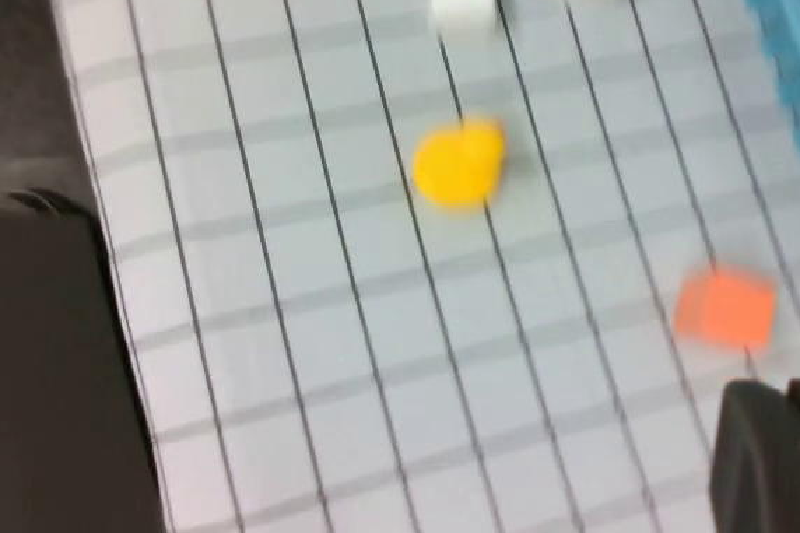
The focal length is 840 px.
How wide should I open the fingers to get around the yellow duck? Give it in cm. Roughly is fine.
My estimate is 5 cm.
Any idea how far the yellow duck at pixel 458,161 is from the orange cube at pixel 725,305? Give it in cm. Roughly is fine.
Straight line: 16 cm.
